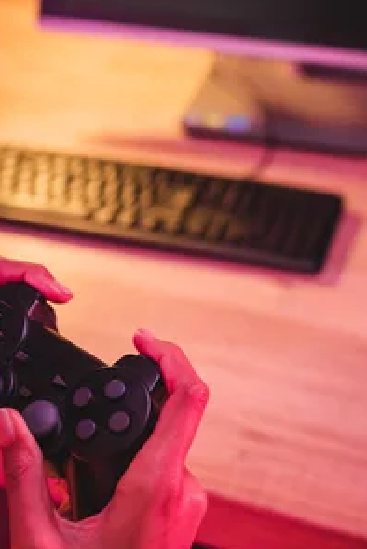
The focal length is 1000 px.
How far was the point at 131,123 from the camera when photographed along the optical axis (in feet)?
3.87

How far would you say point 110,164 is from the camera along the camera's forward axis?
3.47 ft

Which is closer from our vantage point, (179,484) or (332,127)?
(179,484)

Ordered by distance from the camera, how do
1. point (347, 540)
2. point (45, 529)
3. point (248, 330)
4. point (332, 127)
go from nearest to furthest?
point (45, 529)
point (347, 540)
point (248, 330)
point (332, 127)

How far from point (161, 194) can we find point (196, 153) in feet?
0.42

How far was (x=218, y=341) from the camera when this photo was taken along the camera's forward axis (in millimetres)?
891

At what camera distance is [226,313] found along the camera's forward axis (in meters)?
0.92

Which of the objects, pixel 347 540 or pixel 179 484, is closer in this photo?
pixel 179 484

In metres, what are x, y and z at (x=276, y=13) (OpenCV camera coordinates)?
(0.10, -0.28, 1.07)

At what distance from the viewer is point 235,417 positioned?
82 cm

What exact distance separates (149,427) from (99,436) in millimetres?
33

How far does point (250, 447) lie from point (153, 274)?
0.23m

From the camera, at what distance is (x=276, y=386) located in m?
0.85

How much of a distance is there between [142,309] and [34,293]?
0.61ft

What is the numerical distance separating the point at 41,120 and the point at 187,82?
190 millimetres

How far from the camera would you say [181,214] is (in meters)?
0.99

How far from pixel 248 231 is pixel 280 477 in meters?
0.27

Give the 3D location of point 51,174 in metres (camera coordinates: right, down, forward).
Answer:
(-0.14, -0.11, 1.05)

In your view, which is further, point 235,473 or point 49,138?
point 49,138

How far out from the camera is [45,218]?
3.30 ft

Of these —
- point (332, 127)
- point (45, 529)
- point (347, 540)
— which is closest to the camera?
point (45, 529)

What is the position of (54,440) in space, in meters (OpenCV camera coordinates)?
(-0.08, 0.11, 0.66)

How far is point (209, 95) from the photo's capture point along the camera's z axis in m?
1.17
